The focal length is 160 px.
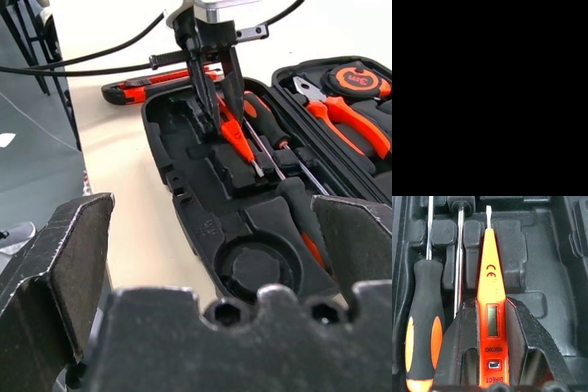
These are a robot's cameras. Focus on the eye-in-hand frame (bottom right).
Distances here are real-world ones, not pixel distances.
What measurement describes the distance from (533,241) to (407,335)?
11.0cm

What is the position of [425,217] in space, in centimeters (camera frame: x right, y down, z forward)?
(-5.1, -6.0, 12.3)

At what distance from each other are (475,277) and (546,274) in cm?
5.4

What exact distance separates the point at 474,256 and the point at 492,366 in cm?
6.8

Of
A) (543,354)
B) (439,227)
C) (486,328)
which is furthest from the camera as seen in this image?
(439,227)

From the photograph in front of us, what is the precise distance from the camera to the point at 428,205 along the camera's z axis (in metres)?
0.12

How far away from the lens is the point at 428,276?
10.0 centimetres

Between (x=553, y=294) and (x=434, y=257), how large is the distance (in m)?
0.09

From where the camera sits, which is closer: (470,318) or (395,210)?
(470,318)

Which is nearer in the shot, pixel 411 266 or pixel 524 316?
pixel 524 316

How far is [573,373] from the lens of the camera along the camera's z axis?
10.5 cm

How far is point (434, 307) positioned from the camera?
0.313 feet

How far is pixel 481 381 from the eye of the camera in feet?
0.27

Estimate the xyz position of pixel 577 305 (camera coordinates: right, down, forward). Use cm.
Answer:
(5.9, 0.8, 11.3)

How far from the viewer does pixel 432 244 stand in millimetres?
108

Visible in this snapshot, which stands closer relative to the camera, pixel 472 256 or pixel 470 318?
pixel 470 318

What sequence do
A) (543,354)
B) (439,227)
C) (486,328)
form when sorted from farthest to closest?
(439,227), (486,328), (543,354)

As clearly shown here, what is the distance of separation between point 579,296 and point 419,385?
0.11m

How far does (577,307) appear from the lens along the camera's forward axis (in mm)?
113

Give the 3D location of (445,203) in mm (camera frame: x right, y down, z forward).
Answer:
(-35, -71, 124)

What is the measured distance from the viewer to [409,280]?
100 millimetres

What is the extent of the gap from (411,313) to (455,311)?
0.03 meters

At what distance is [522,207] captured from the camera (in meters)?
0.13
